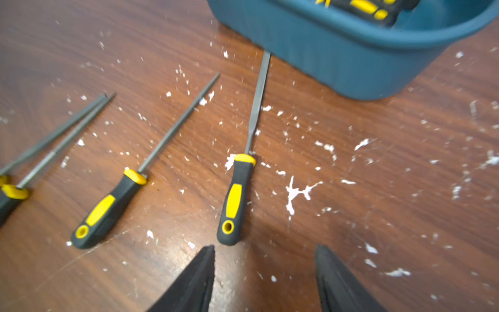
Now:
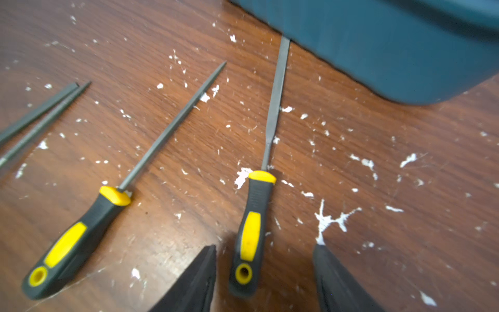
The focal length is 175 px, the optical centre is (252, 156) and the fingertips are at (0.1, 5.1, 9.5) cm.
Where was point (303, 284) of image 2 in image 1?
[275, 239]
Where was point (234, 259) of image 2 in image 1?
[221, 217]
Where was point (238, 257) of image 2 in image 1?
[224, 216]
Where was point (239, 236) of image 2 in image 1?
[225, 201]
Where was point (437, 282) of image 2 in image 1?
[379, 236]
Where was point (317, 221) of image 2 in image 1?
[287, 192]
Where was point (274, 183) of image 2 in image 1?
[254, 163]
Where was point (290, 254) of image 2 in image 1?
[266, 218]
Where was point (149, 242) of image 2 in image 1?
[160, 211]
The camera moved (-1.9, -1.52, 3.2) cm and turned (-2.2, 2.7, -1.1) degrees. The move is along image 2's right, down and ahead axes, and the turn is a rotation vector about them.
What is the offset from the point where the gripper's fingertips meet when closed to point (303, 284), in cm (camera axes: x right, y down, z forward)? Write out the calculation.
In image 1: (275, 239)
Lens distortion: small
Without the rotation = (275, 239) rotated by (2.2, -2.7, 1.1) degrees = (265, 231)
Shift in y = 231 - 284 = -53 px
Pixels from centre = 231 - 156 = 75 px
Depth = (focal length * move down - pixels from centre * move ahead) / shift = (175 * (-1.52) - 75 * 3.2) / (-53) = (-266 - 240) / (-53) = -506 / (-53) = 9.5 cm
Right of the camera ~ 2.7 cm
Down from the camera ~ 6.5 cm
Offset = (right, down, depth) - fingertips = (2.7, 6.5, 9.5) - (0.1, 5.1, 9.5) = (2.6, 1.4, 0.0) cm
Between the fingers? maybe
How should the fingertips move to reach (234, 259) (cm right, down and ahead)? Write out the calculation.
In image 1: (221, 217)
Lens distortion: small
Without the rotation = (221, 217) rotated by (2.2, -2.7, 1.1) degrees = (212, 209)
Shift in y = 209 - 259 = -50 px
Pixels from centre = 209 - 156 = 53 px
Depth = (focal length * move down - pixels from centre * move ahead) / shift = (175 * (-1.52) - 53 * 3.2) / (-50) = (-266 - 169.6) / (-50) = -435.6 / (-50) = 8.7 cm
Right of the camera ~ -0.9 cm
Down from the camera ~ 4.8 cm
Offset = (right, down, depth) - fingertips = (-0.9, 4.8, 8.7) - (0.1, 5.1, 9.5) = (-1.0, -0.3, -0.8) cm
Between the fingers? yes
